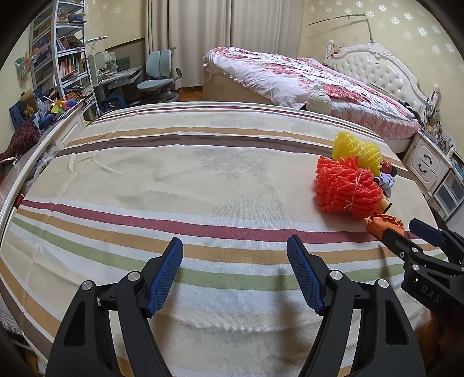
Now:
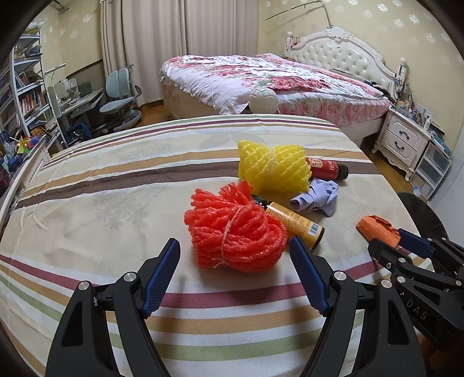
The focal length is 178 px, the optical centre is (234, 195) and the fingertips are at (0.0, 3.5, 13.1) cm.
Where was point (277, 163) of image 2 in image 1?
[366, 152]
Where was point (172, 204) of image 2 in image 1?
[286, 167]
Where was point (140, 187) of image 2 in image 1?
[250, 148]
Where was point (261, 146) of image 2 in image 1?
[356, 138]
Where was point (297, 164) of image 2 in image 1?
[376, 155]
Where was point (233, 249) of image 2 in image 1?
[363, 193]
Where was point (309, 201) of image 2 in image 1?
[383, 180]
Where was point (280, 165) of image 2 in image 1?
[367, 154]
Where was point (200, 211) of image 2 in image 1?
[335, 168]
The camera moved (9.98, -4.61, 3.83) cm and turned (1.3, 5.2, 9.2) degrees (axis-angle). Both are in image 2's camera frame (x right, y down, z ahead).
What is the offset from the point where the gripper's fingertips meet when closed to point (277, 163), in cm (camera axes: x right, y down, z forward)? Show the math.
Same point in image 1: (366, 152)
Lens distortion: too large to triangulate
Estimated depth ≈ 14.9 cm
Right of the camera = (x − centre x) × depth ÷ focal length = (277 − 234) × 14.9 ÷ 178 = 3.6 cm
Down from the camera = (y − centre y) × depth ÷ focal length = (163 − 195) × 14.9 ÷ 178 = -2.7 cm
From the fingertips = (right, down, depth) − fingertips = (3.6, -2.7, 14.9) − (0.0, 3.5, 13.1) = (3.6, -6.2, 1.8) cm
Between the fingers? no
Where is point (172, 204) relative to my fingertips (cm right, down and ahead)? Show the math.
Same point in image 1: (286, 167)
Lens distortion: small
Without the rotation = (286, 167) rotated by (-1.3, -5.2, -9.2) degrees = (264, 165)
Shift in x = 264 − 172 = 92 px
Pixels from centre = 264 − 234 = 30 px
Depth = (focal length × move right − pixels from centre × move ahead) ÷ shift = (178 × 9.98 − 30 × 3.83) ÷ 92 = (1776.44 − 114.9) ÷ 92 = 1661.54 ÷ 92 = 18.1 cm
Right of the camera ≈ -6.6 cm
Down from the camera ≈ 1.0 cm
From the fingertips = (right, down, depth) − fingertips = (-6.6, 1.0, 18.1) − (0.0, 3.5, 13.1) = (-6.6, -2.5, 5.0) cm
Between the fingers? no
